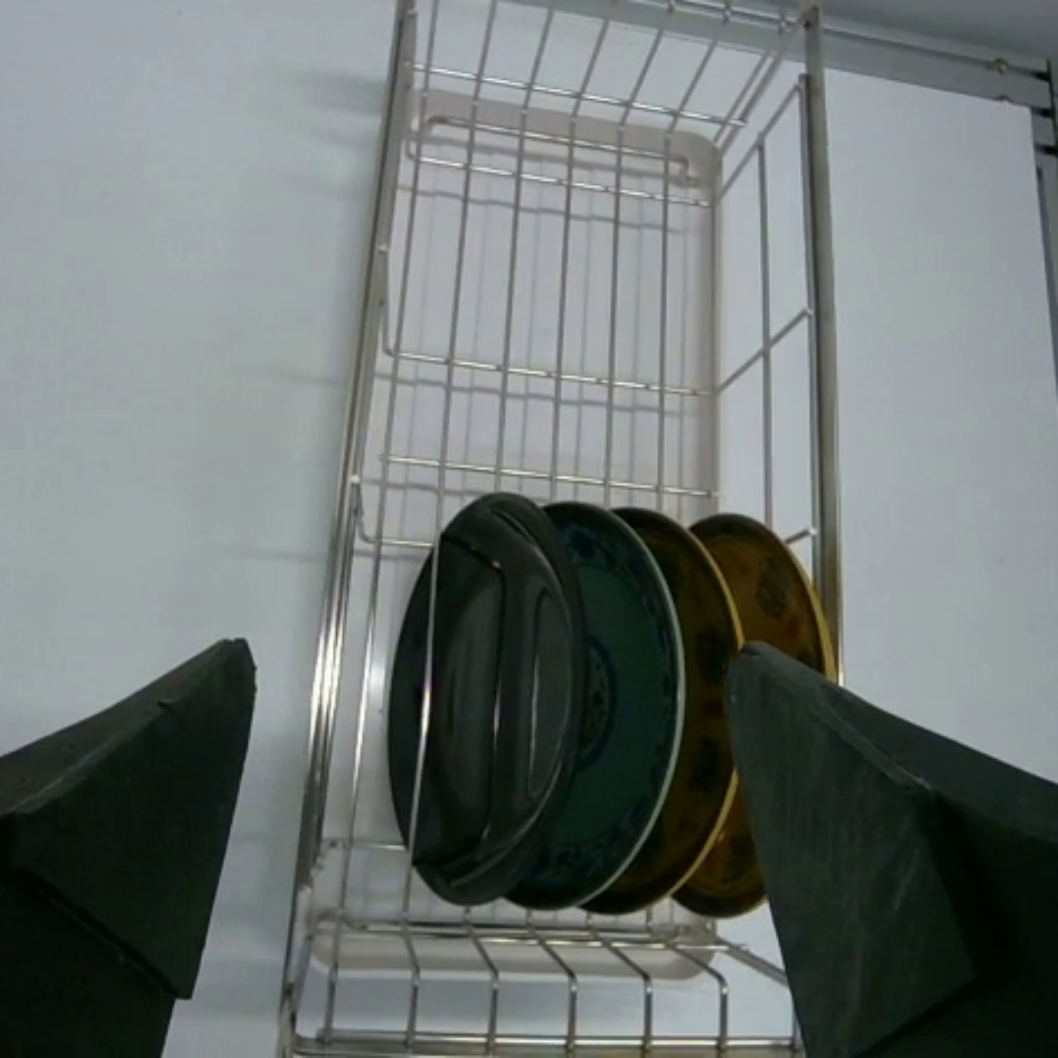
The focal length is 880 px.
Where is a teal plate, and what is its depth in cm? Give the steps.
Location: (631, 728)
Opposite edges: (588, 898), (623, 522)
Size in pixels = √((623 − 588)² + (898 − 522)²) = 378 px
Actual size ≈ 12.7 cm
Distance from the camera = focal length × actual size / size in pixels = 880 × 12.7 / 378 = 29.6 cm
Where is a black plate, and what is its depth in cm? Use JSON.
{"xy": [506, 676], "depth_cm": 33.8}
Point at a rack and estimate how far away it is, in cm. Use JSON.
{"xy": [596, 314], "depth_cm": 47.3}
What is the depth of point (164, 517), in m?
0.413
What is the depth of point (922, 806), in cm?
8.2
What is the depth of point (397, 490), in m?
0.431
